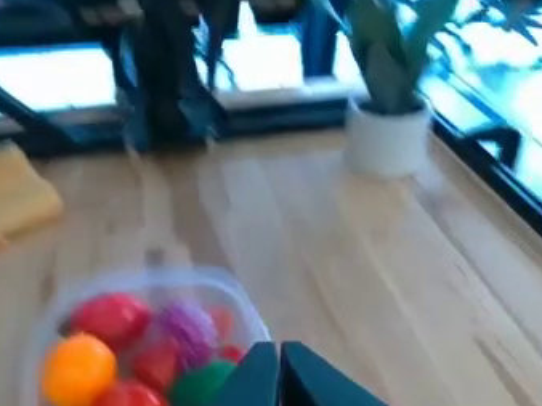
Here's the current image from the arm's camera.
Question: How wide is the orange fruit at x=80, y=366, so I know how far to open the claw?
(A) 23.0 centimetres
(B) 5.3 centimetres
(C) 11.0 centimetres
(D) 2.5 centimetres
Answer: B

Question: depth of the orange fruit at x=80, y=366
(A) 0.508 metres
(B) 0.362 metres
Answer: B

